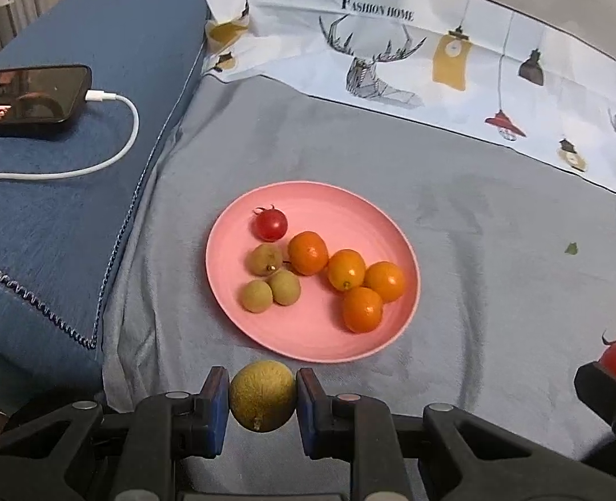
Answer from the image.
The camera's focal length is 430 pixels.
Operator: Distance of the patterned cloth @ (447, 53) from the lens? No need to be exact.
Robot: About 67cm
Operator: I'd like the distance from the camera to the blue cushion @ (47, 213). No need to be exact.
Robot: About 24cm
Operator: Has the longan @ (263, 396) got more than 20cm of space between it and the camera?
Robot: No
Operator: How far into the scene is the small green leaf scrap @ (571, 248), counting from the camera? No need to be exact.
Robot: About 50cm
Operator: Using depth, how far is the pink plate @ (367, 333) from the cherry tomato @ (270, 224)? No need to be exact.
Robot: About 14cm
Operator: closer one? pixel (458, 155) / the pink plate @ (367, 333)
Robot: The pink plate @ (367, 333)
